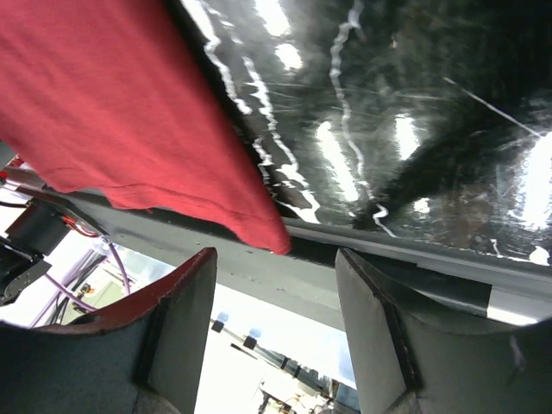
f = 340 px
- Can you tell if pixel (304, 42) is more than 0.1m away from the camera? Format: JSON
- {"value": false}
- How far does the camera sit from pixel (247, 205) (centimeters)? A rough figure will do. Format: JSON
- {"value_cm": 15}
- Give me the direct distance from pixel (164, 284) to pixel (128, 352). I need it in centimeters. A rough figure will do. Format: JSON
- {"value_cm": 4}
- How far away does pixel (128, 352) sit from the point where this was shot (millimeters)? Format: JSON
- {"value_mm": 63}
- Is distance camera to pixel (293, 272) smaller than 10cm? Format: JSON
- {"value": false}
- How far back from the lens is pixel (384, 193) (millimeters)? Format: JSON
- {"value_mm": 113}
